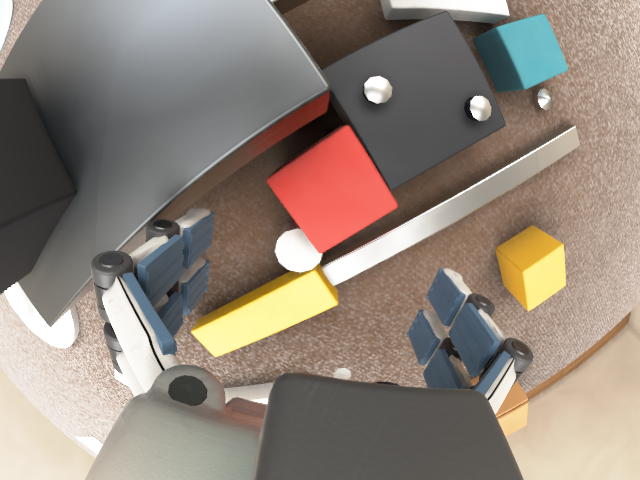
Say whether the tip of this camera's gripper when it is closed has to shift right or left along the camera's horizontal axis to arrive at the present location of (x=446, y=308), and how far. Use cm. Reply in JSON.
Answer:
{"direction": "right", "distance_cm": 6.1}

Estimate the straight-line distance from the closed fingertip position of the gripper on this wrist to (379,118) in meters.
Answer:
0.098

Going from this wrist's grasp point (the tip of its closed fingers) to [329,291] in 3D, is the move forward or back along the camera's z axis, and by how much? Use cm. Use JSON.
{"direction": "forward", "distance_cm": 7.4}

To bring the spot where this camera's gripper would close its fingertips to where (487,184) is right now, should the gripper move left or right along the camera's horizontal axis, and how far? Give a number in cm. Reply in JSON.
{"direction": "right", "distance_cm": 13.7}

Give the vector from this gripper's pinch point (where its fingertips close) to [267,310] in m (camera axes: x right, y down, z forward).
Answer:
(-0.044, 0.037, 0.082)

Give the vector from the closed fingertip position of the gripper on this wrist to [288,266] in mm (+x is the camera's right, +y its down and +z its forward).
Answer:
(-24, -1, 66)

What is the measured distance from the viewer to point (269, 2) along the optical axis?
0.073 meters

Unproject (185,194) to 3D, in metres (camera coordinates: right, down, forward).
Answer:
(-0.057, -0.019, 0.110)

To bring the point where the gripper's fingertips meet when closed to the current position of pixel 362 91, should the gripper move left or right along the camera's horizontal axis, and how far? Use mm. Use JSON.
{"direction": "right", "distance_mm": 24}

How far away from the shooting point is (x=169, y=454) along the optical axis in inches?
1.21

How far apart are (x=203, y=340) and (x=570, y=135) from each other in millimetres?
401

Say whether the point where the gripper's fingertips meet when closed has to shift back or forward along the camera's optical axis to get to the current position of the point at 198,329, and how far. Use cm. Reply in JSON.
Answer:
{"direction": "forward", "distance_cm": 9.3}

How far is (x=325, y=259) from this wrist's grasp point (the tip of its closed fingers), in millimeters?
94

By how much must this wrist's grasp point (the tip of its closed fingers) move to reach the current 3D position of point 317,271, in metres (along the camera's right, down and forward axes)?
(-0.002, 0.003, 0.070)

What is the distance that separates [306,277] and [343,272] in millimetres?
34

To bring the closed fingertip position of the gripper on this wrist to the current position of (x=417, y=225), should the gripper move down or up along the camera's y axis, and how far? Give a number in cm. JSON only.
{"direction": "up", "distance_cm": 3.3}

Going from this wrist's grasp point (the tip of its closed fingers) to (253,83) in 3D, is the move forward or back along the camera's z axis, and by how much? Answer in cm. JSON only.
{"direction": "back", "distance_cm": 6.4}

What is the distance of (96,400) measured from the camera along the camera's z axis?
368 millimetres

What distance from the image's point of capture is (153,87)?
0.273ft
